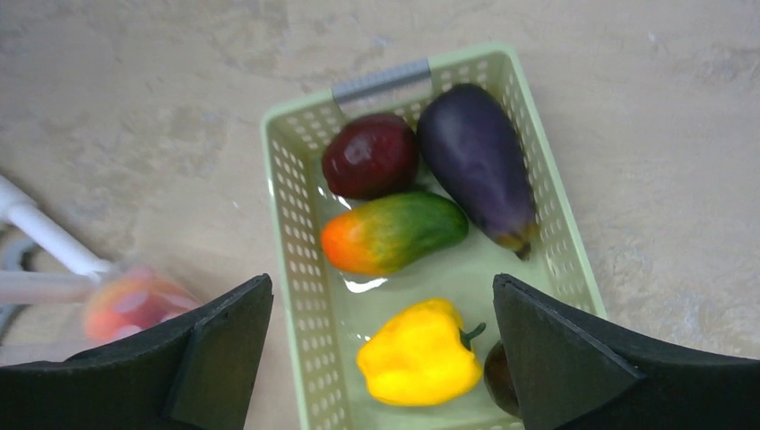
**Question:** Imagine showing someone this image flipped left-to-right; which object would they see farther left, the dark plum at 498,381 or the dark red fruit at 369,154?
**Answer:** the dark plum

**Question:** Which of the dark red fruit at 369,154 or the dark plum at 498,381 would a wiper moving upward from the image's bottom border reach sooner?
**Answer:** the dark plum

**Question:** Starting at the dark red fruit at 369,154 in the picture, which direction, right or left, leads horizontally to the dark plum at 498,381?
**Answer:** right

